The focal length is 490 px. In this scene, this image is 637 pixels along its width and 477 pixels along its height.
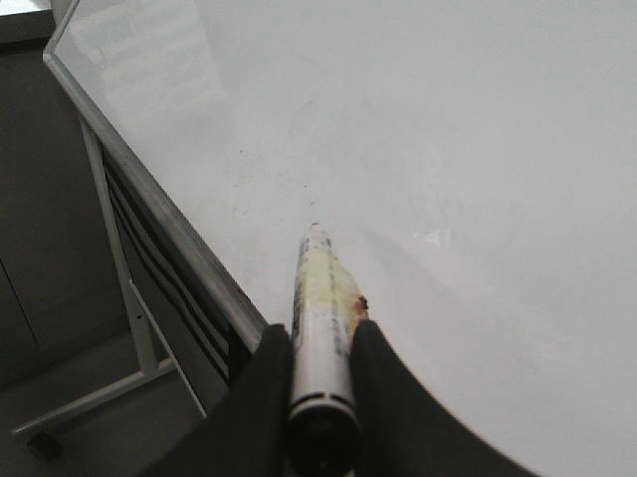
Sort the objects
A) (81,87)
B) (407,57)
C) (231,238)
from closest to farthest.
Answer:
(407,57)
(231,238)
(81,87)

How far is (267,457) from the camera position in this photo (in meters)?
0.065

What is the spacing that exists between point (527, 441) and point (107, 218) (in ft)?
2.624

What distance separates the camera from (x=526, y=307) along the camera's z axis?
0.216 meters

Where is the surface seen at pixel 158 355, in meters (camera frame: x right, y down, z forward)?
(-0.392, 0.305, 1.175)

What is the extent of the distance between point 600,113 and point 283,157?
0.188 meters

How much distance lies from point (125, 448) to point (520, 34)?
1.189 meters

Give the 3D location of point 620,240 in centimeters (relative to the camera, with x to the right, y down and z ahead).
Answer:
(12.1, 0.5, 20.0)

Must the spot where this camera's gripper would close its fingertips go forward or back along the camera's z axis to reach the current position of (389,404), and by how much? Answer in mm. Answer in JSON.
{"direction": "back", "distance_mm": 39}

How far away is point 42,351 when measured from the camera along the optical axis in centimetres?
117.6

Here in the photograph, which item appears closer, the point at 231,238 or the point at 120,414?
the point at 231,238

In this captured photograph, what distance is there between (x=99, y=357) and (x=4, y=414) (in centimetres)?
23.2

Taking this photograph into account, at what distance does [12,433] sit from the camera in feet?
3.602

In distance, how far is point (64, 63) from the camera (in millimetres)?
608

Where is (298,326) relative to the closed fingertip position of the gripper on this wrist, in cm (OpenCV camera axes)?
(-0.7, -0.8, 0.3)

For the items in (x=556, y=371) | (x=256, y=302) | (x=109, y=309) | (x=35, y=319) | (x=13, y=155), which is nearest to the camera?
(x=556, y=371)

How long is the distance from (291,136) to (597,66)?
0.182 m

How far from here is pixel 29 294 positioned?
3.468 feet

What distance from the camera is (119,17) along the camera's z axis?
0.541 meters

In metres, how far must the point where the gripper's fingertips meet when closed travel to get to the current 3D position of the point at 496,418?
0.132

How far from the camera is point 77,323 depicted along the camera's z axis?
117.7cm

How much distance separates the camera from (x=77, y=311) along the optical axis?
1.155 metres

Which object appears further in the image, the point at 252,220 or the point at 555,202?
the point at 252,220

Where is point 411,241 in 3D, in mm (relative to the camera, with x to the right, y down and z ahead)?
(47, 7, 258)

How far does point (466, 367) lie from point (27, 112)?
87.1 cm

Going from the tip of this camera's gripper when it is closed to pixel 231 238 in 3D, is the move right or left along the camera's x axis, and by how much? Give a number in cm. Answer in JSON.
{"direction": "left", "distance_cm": 6.5}

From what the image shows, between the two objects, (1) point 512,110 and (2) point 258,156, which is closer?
(1) point 512,110
